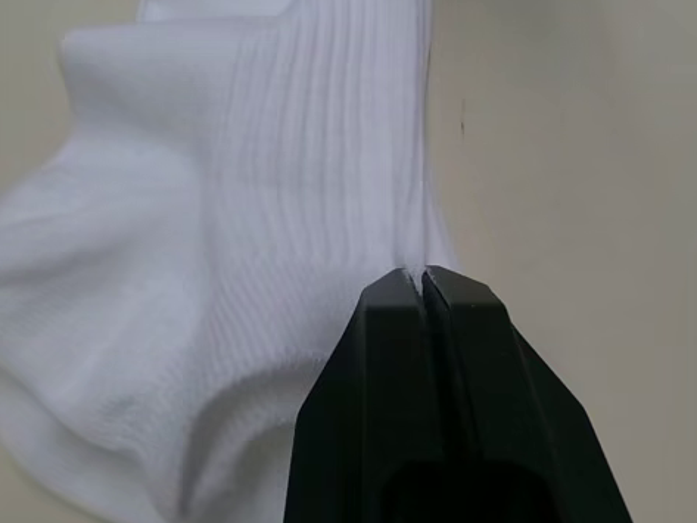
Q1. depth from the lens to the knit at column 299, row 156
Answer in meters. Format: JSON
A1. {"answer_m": 0.118}

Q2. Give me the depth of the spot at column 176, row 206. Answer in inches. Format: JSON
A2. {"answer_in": 4.6}

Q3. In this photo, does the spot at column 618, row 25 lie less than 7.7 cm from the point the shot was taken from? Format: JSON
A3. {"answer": false}

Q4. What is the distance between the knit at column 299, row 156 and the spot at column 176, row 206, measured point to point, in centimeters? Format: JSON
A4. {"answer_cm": 2.7}

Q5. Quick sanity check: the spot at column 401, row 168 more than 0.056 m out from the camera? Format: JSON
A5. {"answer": true}

